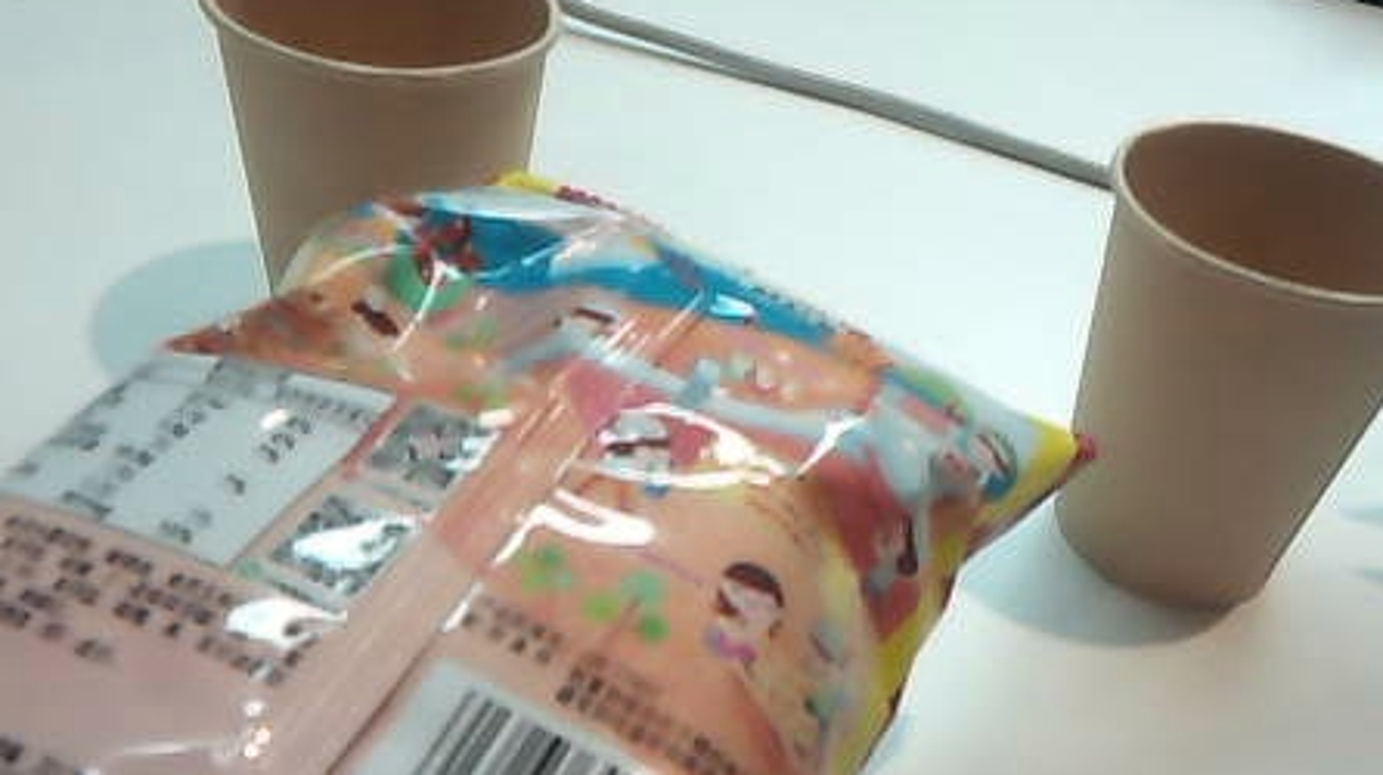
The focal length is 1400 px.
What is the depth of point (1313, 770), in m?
0.290
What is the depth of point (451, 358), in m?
0.186
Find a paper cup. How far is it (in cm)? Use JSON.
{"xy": [1241, 420], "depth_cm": 28.5}
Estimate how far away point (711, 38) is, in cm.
53.9
